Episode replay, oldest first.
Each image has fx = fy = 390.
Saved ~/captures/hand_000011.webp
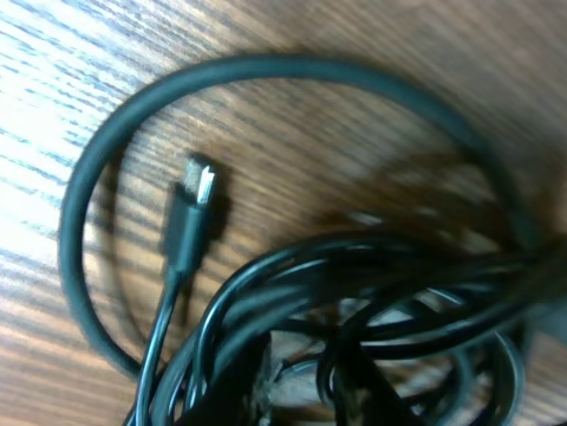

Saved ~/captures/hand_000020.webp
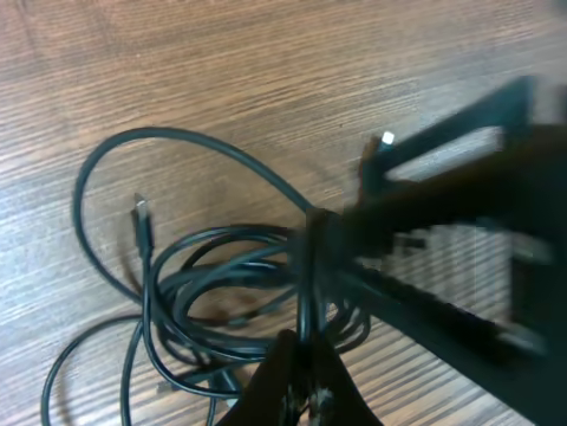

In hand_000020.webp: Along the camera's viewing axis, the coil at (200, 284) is 8.7 inches out.
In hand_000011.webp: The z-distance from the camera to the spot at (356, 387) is 2.8 inches.
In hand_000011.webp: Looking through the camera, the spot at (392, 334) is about 3.5 inches away.
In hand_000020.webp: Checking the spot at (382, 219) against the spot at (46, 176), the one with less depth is the spot at (382, 219).
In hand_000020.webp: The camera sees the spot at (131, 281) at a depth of 8.8 inches.
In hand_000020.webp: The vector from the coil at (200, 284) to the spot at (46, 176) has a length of 4.0 inches.
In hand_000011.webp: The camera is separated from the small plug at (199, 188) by 3.0 inches.
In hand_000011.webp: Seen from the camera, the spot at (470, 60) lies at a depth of 2.7 inches.
